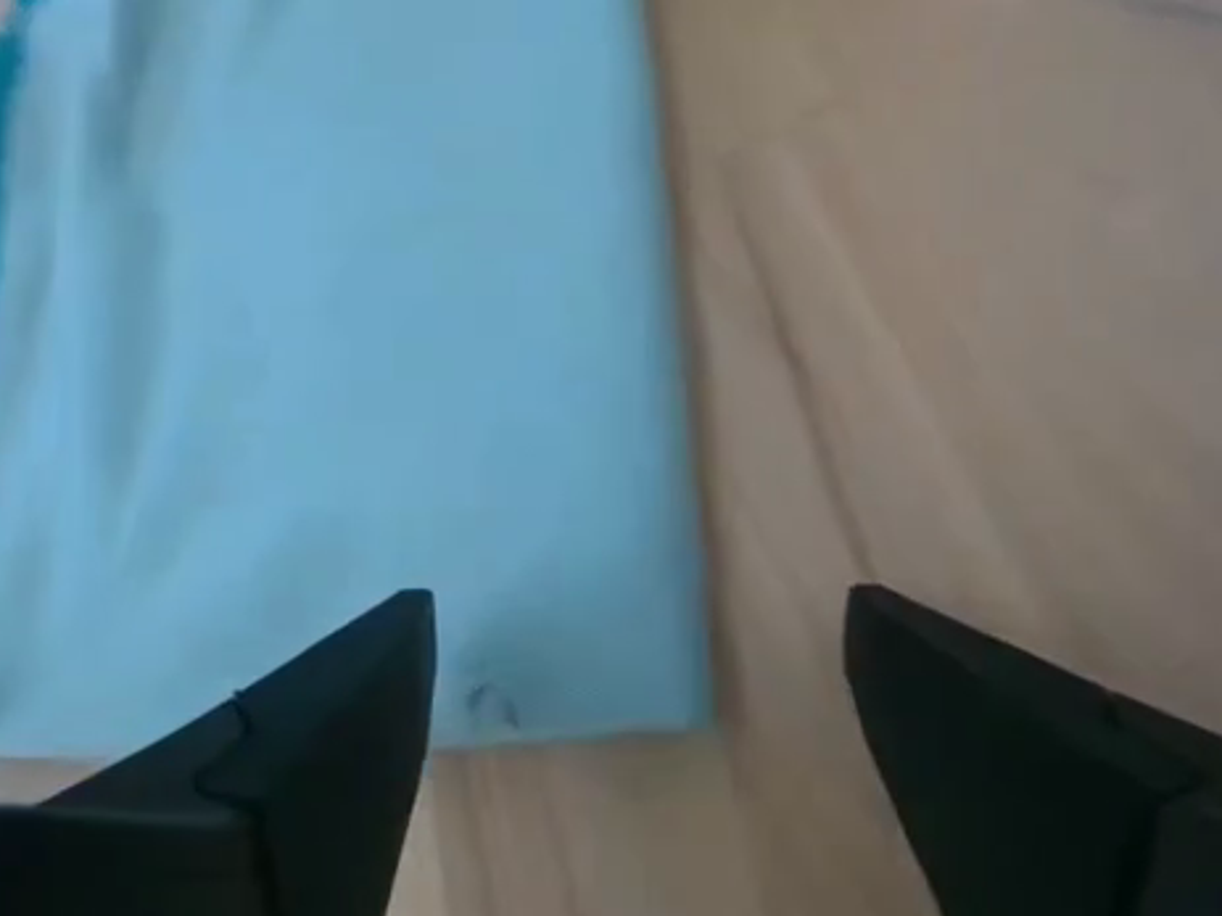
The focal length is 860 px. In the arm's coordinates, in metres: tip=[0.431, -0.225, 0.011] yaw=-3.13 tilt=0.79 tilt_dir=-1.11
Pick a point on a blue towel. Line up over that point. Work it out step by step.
Blue towel: at (323, 384)
Going straight down, the gripper lands at: (679, 647)
Error right in the picture ≈ -0.068 m
Error up in the picture ≈ 0.054 m
Picture right, in the arm's axes = (cos(yaw), sin(yaw)) = (cos(-3.13), sin(-3.13)) = (-1.000, -0.012)
Picture up, in the arm's axes = (-sin(yaw), cos(yaw)) = (0.012, -1.000)
Move = error right × picture right + error up × picture up = -0.068 × (-1.000, -0.012) + 0.054 × (0.012, -1.000) = (0.069, -0.053) m
Target = tip + move = (0.431, -0.225) + (0.069, -0.053) = (0.500, -0.278) m
Distance to move = √(0.069² + (-0.053)²) = 0.087 m
Already lined up (within 0.02 m)? 0.087 ≥ 0.02, so no
